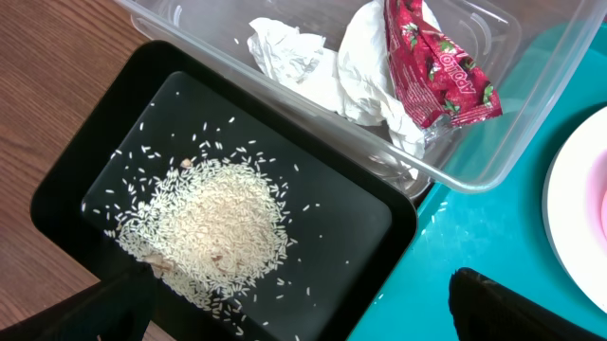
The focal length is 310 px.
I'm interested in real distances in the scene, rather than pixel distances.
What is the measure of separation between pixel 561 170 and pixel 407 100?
13.7cm

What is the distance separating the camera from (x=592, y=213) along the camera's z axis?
0.787 ft

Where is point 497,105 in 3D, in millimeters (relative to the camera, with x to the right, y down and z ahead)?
(122, -41, 194)

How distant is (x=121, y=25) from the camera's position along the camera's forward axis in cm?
30.6

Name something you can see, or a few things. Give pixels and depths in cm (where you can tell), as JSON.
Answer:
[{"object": "red wrapper", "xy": [431, 65], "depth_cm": 21.1}, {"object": "napkin", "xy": [294, 62], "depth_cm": 21.6}, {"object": "rice", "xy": [209, 227], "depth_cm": 27.2}, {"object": "clear tub", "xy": [531, 113]}, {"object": "black tray", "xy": [350, 208], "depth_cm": 26.7}, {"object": "teal serving tray", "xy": [493, 227], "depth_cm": 25.6}]

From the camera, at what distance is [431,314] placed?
0.253m

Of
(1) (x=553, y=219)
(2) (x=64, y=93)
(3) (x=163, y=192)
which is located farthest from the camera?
(2) (x=64, y=93)

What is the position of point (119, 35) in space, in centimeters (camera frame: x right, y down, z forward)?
(-18.5, -13.5, 30.5)

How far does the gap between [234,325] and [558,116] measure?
0.330 meters

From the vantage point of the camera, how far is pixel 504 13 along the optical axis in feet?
0.879

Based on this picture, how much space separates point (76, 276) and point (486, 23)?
0.438m

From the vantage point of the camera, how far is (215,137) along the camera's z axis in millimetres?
281

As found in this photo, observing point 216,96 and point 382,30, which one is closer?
point 382,30

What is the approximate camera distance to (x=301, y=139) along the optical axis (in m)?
0.270

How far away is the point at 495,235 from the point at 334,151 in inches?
6.00

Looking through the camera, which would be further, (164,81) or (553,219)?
(164,81)

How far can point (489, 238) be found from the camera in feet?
0.837

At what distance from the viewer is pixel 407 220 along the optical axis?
241 mm
